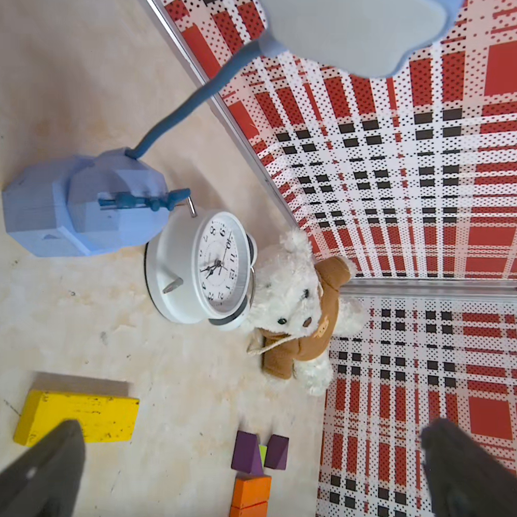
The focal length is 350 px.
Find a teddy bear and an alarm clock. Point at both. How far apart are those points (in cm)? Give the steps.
Teddy bear: pixel (301, 312), depth ≈ 44.2 cm
Alarm clock: pixel (200, 255), depth ≈ 32.7 cm
Gap across the image ≈ 13.1 cm
Depth gap = 44.2 − 32.7 = 11.5 cm
Total distance = √(gap across the image² + depth gap²) = √(13.1² + 11.5²) = 17.4 cm
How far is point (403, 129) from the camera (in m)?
0.49
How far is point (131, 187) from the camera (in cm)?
18.8
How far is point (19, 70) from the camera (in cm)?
22.8
